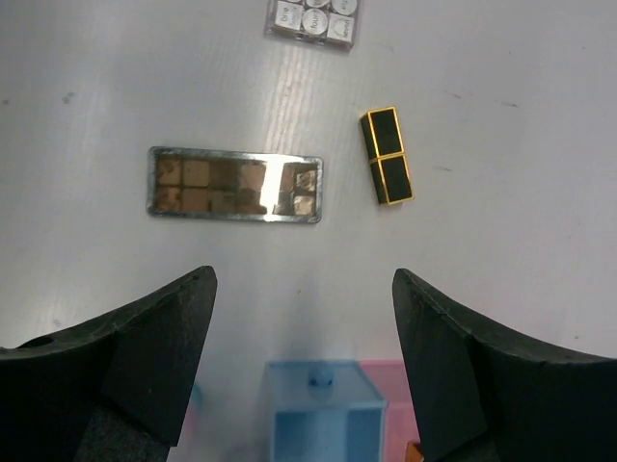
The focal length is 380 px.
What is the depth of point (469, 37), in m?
0.323
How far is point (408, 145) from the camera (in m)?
0.317
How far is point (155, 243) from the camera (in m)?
0.284
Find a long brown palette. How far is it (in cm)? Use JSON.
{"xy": [234, 185], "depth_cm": 28.9}
